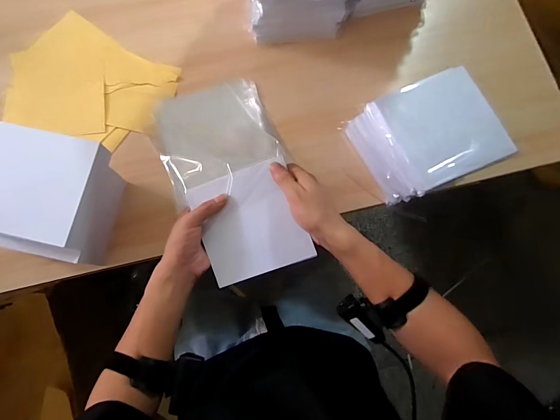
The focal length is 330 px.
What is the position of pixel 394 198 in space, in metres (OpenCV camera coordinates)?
(0.184, -0.018, 0.566)

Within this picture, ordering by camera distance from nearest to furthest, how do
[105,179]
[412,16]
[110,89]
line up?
[105,179], [110,89], [412,16]

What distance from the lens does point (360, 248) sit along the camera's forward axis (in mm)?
426

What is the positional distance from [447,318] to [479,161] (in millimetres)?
221

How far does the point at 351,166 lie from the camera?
61.7 cm

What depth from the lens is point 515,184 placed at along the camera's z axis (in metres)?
1.523

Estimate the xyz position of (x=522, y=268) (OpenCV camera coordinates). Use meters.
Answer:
(0.925, 0.227, 1.371)

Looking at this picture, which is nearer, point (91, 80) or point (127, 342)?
point (127, 342)

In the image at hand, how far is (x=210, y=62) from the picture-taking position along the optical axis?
623 millimetres

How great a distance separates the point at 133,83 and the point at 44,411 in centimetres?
93.4

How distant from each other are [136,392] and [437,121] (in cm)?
54.3

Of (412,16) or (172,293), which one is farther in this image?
(412,16)

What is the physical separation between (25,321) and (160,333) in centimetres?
90.5

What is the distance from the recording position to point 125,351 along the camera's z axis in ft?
1.304

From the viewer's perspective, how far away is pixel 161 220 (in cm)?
59.9

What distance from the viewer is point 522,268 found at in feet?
4.501

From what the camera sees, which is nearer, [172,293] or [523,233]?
[172,293]

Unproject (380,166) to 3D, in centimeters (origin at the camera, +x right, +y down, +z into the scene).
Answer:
(16.0, -7.0, 55.7)

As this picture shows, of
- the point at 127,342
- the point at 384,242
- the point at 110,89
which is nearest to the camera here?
the point at 127,342

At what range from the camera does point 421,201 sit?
1.401 meters

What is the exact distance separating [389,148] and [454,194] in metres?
1.015

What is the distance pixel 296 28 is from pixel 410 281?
1.570ft

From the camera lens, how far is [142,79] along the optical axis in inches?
23.81
